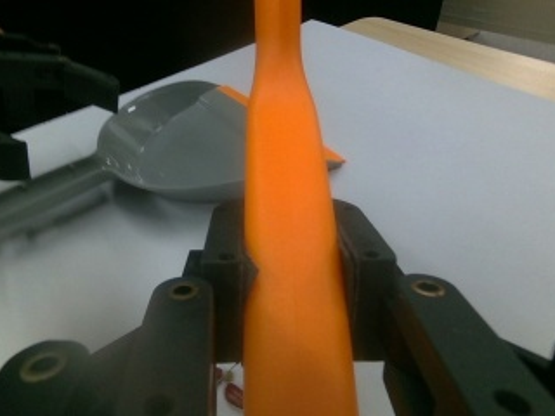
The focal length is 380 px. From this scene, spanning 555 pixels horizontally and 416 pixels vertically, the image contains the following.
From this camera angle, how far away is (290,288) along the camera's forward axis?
76 mm

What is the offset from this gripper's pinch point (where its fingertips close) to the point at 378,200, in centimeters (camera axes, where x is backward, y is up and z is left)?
(-13.9, 1.1, -6.5)

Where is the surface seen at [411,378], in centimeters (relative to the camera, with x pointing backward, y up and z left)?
(-6.7, -3.0, -2.3)

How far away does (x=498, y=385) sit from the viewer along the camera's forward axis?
0.048m

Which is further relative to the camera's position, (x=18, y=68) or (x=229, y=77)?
(x=229, y=77)

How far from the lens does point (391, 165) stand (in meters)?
0.275

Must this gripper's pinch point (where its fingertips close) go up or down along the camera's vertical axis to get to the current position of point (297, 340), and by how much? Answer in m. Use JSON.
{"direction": "down", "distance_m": 0.019}

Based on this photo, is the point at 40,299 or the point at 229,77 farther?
the point at 229,77

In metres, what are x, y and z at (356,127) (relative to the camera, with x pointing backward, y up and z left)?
(-0.314, 0.066, -0.064)

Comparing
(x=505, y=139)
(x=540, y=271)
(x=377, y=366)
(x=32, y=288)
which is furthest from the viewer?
(x=505, y=139)

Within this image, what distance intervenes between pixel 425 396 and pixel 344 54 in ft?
1.338

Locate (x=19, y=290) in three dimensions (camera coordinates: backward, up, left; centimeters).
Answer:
(-22.8, -5.3, 16.4)

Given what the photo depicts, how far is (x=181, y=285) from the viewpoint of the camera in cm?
7.1

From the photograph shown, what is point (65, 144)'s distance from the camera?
354 mm

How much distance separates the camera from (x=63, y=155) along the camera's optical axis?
13.43 inches

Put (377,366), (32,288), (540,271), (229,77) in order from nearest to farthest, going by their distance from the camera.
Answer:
(377,366), (540,271), (32,288), (229,77)

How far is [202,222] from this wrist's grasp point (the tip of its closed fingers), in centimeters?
15.2

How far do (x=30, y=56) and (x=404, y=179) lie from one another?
256 mm

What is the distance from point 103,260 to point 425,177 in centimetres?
22.2

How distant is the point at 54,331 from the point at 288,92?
0.195 m

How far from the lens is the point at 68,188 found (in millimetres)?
244

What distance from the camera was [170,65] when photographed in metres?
0.748

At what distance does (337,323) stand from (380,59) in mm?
378

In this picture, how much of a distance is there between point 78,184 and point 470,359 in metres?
0.256

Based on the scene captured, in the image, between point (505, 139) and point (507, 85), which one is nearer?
point (505, 139)

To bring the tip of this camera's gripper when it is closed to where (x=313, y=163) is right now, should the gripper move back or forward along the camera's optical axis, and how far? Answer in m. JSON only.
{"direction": "back", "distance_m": 0.023}

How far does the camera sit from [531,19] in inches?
47.51
